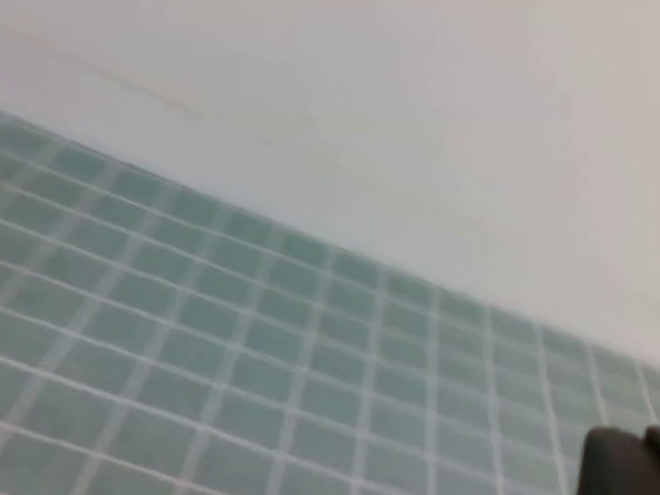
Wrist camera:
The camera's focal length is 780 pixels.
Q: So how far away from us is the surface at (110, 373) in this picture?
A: About 17.0 inches.
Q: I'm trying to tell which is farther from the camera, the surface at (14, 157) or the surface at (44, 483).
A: The surface at (14, 157).
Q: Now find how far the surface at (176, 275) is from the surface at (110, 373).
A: About 4.0 inches.
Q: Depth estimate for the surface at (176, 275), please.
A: About 20.4 inches.
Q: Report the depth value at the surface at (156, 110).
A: About 23.0 inches.
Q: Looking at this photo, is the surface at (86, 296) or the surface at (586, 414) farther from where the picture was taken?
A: The surface at (586, 414).
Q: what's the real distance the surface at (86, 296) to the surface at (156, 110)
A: About 6.9 inches.
